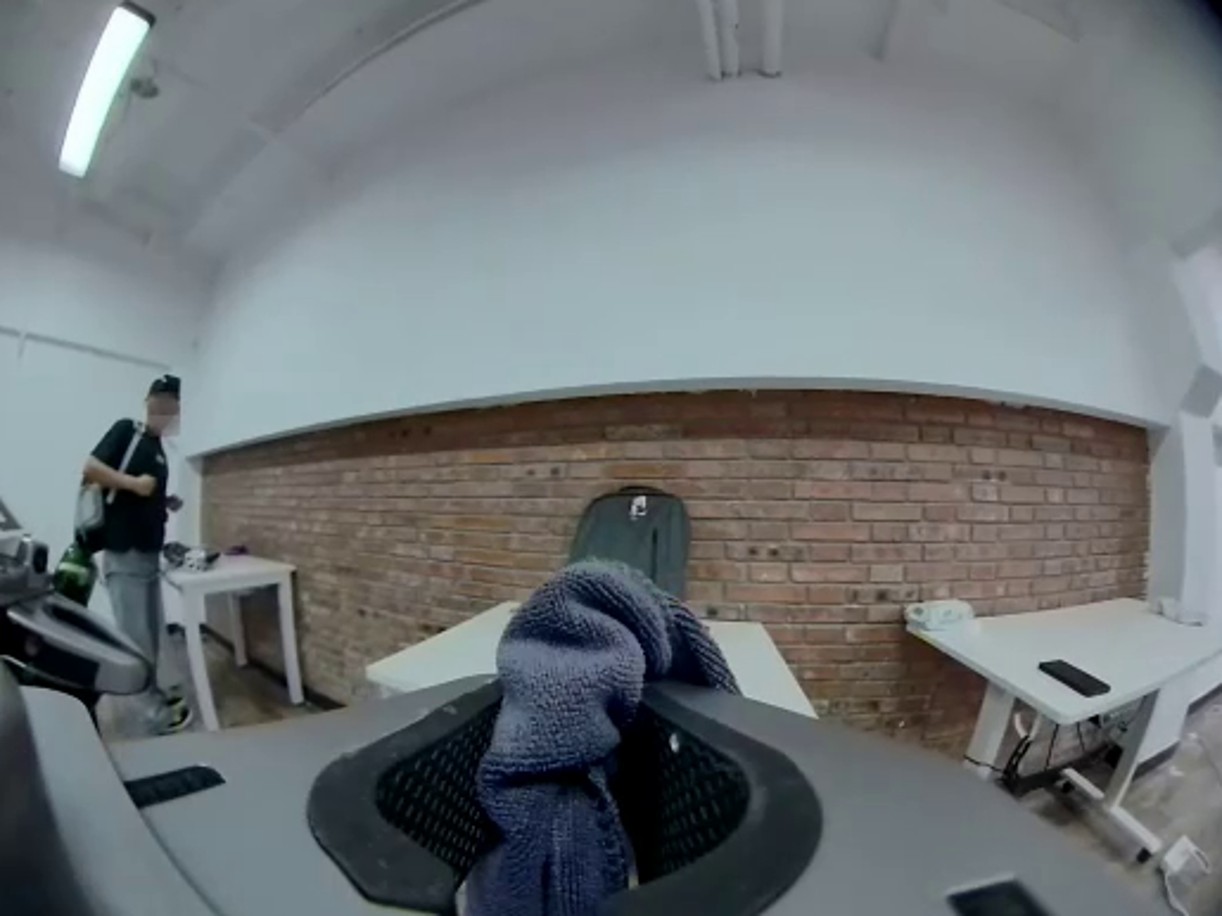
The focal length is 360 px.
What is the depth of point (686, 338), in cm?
87.9
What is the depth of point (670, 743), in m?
0.08
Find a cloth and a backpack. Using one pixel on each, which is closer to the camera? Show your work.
Cloth: at (584, 732), depth ≈ 7.9 cm
Backpack: at (632, 542), depth ≈ 87.3 cm
Comparison: 7.9 < 87.3
Closer: cloth
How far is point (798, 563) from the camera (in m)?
0.89
